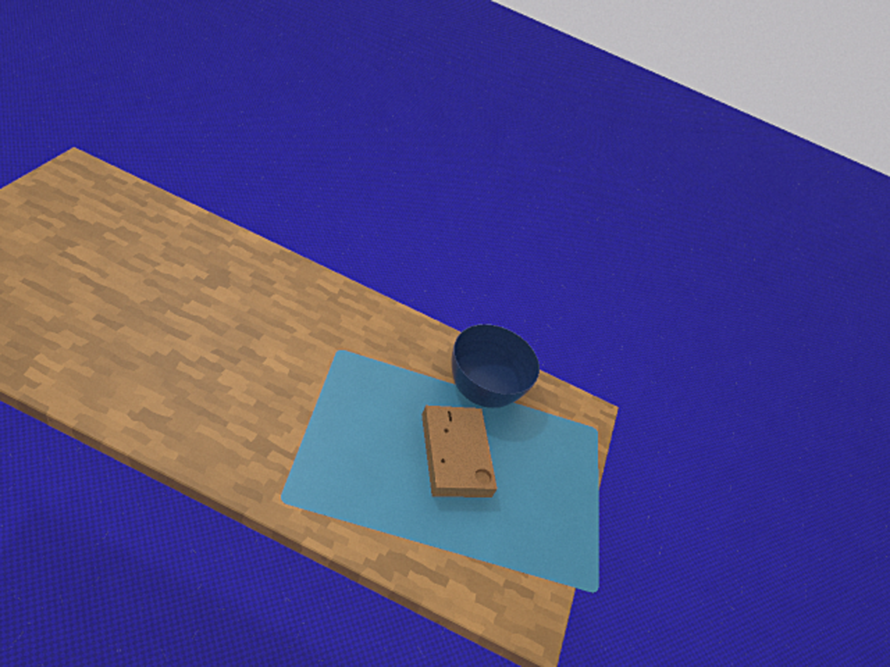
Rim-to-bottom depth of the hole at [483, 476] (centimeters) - 0.8 centimeters
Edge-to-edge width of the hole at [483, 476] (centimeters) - 2.7 centimeters
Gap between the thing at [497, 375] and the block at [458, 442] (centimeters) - 1.6 centimeters
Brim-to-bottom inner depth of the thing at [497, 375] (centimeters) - 6.0 centimeters
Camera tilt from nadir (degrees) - 45 deg
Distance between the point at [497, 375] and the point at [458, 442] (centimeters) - 19.2 centimeters
